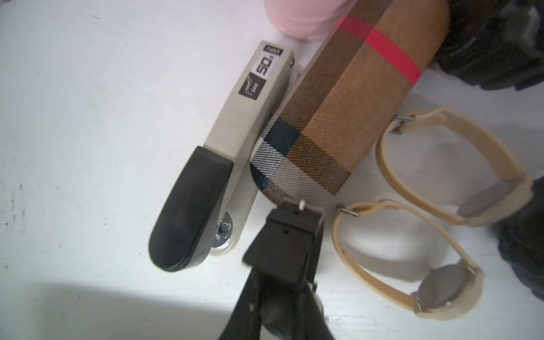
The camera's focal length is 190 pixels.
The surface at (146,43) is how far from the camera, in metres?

0.193 metres.

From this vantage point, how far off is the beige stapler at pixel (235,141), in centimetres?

11.1 centimetres.

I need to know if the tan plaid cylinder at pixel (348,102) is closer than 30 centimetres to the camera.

Yes.

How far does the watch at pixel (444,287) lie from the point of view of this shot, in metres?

0.104 metres.

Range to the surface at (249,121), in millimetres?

113 millimetres.

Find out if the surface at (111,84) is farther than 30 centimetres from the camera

No.

